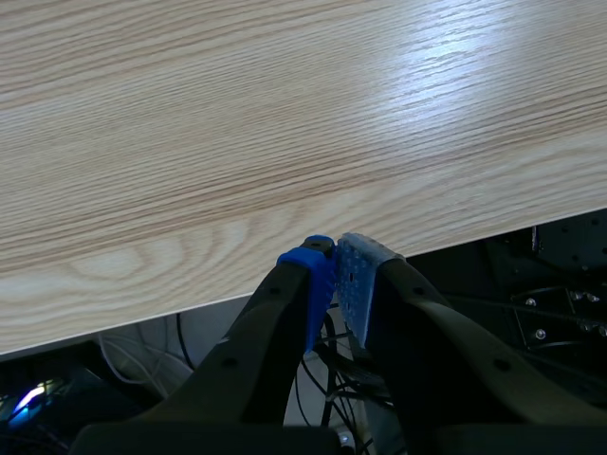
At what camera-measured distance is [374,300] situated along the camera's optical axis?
0.341ft

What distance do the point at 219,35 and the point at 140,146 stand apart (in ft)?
0.223

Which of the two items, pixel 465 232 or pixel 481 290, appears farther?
pixel 481 290

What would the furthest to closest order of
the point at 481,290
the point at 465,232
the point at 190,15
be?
the point at 481,290 → the point at 190,15 → the point at 465,232

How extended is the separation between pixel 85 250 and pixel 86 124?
64mm

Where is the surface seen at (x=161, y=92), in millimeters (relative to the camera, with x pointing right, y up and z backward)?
(-72, 71, -184)

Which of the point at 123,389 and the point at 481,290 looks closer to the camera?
the point at 481,290

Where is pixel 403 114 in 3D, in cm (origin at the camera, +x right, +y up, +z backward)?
(4.5, 5.6, -17.3)

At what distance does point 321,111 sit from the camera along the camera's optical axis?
176 millimetres

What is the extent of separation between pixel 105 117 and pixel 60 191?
4.3 cm

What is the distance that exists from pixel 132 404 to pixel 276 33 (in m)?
0.842

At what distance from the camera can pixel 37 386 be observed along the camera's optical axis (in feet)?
2.645

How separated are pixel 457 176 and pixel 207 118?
121mm

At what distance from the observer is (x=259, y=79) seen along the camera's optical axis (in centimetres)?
18.1

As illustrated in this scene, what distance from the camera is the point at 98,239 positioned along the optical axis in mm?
177

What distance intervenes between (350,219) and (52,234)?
0.471 feet

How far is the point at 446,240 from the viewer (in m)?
0.165

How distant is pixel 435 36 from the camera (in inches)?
6.95

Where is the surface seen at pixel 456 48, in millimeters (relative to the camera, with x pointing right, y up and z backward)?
(71, 88, -175)

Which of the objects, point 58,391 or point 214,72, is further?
point 58,391

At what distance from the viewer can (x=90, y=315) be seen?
173 millimetres

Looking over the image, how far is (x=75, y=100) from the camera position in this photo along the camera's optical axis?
0.615 feet

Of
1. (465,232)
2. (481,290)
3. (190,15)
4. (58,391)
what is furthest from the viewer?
(58,391)
